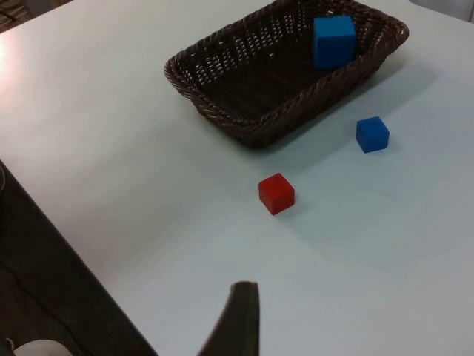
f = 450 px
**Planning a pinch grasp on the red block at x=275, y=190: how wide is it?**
around 39 mm

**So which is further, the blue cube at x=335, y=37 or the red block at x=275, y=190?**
the blue cube

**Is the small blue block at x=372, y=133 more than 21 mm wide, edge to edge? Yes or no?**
yes

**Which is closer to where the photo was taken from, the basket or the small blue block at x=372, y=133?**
the small blue block

